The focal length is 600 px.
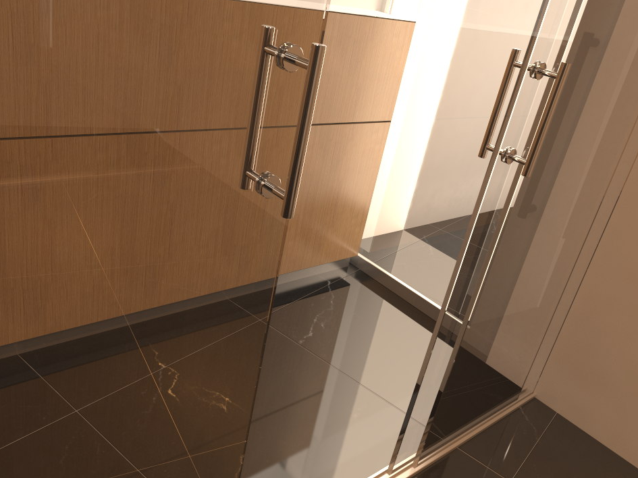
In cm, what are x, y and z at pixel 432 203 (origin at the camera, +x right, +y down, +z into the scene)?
(60, -19, 318)

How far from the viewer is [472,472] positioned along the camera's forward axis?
2.32 meters

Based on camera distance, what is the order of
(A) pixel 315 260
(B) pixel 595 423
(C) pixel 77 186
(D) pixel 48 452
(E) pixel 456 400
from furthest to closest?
(A) pixel 315 260
(B) pixel 595 423
(E) pixel 456 400
(D) pixel 48 452
(C) pixel 77 186

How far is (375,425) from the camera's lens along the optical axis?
8.03ft

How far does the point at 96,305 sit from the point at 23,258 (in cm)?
16

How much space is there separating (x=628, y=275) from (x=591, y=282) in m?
0.16

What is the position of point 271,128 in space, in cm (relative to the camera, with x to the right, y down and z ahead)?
(-9, -20, 109)

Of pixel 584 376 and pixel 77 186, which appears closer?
pixel 77 186

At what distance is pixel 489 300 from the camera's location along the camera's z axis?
201 centimetres

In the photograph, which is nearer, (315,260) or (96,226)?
(96,226)

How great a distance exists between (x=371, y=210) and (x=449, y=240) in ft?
1.84

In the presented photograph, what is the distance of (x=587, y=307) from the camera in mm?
2581

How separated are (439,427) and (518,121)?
1.18m

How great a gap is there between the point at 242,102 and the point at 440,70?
7.26 feet

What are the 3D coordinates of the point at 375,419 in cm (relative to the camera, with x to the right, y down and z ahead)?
(23, 75, 248)

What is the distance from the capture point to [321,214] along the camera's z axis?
3.19 m

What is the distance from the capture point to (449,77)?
2.98 metres

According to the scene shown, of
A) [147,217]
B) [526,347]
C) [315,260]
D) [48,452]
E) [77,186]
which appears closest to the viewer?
[77,186]

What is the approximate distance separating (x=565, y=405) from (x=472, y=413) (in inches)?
23.7

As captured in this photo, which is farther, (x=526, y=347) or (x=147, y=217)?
(x=526, y=347)

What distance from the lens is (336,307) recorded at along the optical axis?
3.21 m

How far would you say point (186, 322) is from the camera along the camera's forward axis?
46.1 inches

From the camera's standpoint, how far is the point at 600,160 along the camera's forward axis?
2107 mm
